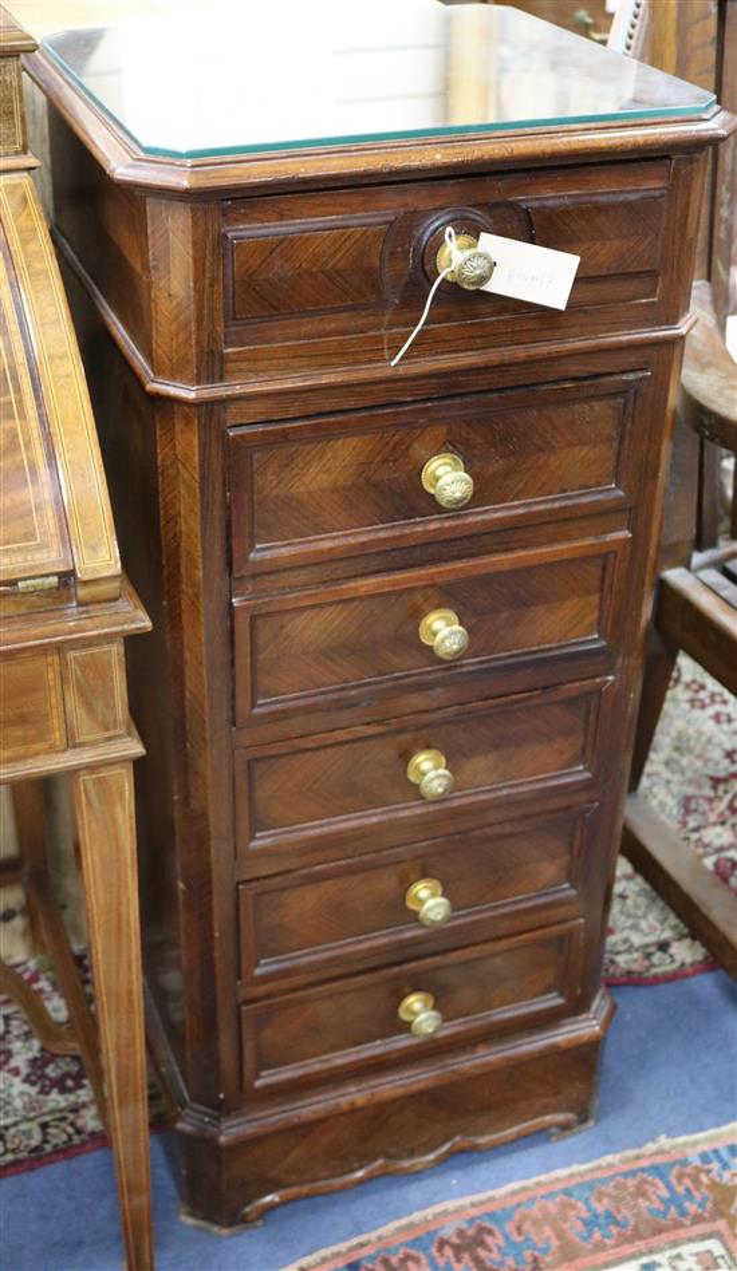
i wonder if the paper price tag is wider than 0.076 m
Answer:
nope
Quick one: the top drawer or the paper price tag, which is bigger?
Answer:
the top drawer
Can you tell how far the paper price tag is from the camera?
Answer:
1.56 m
